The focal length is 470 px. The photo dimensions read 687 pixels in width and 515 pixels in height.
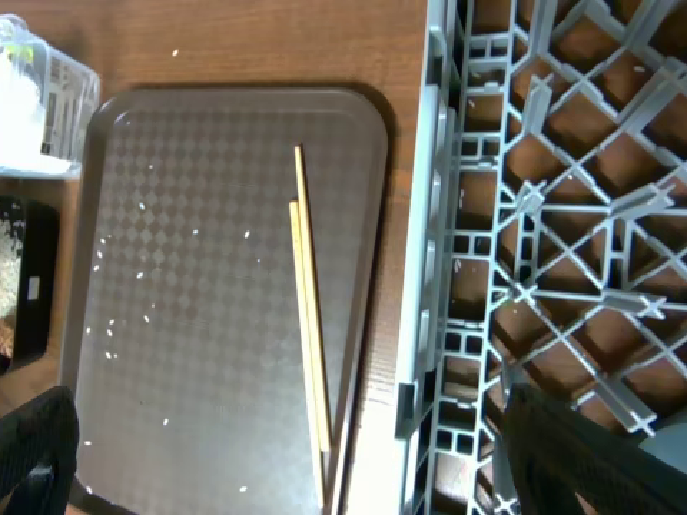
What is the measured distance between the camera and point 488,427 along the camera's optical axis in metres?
0.092

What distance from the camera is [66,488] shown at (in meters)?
0.078

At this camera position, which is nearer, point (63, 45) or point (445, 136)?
point (445, 136)

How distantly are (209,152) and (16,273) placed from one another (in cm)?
27.4

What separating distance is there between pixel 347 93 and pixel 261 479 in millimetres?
321

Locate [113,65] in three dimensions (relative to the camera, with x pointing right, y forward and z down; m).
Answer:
(-0.233, 0.446, -0.195)

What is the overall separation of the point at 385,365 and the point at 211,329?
0.155m

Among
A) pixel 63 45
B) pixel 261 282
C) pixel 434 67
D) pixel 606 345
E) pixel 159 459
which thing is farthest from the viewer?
pixel 63 45

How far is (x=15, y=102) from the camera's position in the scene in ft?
1.170

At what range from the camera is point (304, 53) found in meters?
0.384

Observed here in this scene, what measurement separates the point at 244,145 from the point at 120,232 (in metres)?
0.154

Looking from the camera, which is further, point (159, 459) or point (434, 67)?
point (159, 459)

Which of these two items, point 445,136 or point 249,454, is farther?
point 249,454

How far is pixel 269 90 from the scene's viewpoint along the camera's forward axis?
0.385 metres

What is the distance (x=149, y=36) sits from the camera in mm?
433

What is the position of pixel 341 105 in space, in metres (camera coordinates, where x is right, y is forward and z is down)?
(-0.003, 0.367, -0.120)

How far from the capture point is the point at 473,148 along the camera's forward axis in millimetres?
331

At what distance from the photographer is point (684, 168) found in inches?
11.10

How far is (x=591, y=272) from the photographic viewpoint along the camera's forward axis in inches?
11.86

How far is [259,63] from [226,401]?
29.3cm

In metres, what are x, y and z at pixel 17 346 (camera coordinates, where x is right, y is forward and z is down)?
(-0.324, 0.429, 0.089)

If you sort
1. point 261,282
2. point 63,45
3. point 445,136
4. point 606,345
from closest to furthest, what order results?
point 445,136 → point 606,345 → point 261,282 → point 63,45

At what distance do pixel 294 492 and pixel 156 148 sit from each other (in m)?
0.327
